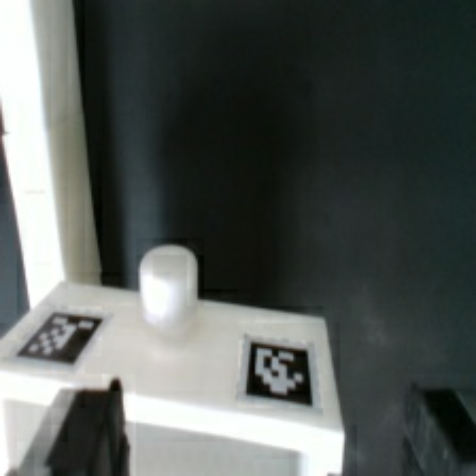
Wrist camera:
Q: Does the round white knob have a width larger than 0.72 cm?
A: yes
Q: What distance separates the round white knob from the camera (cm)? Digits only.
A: 10.3
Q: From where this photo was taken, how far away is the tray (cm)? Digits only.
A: 11.2
